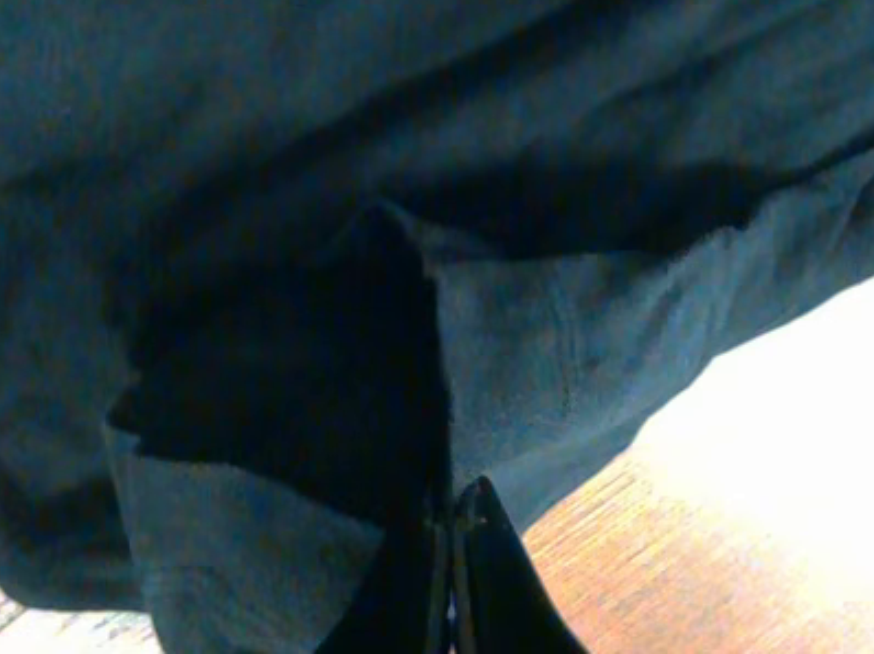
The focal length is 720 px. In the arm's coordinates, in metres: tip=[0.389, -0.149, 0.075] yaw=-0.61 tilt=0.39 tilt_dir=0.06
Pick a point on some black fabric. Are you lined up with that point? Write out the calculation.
Black fabric: at (304, 172)
Spot straight below the gripper: (357, 340)
Gap right in the picture: about -0.010 m
Gap up in the picture: about 0.037 m
Picture right, in the arm's axes = (cos(yaw), sin(yaw)) = (cos(-0.61), sin(-0.61)) = (0.820, -0.573)
Picture up, in the arm's axes = (-sin(yaw), cos(yaw)) = (0.573, 0.820)
Move = gap right * picture right + gap up * picture up = -0.010 * (0.820, -0.573) + 0.037 * (0.573, 0.820) = (0.013, 0.036) m
New position = tip + move = (0.389, -0.149) + (0.013, 0.036) = (0.402, -0.113) m
Length of the move = sqrt(0.013^2 + 0.036^2) = 0.038 m
Lined up (within 0.02 m)? 0.038 >= 0.02, so no
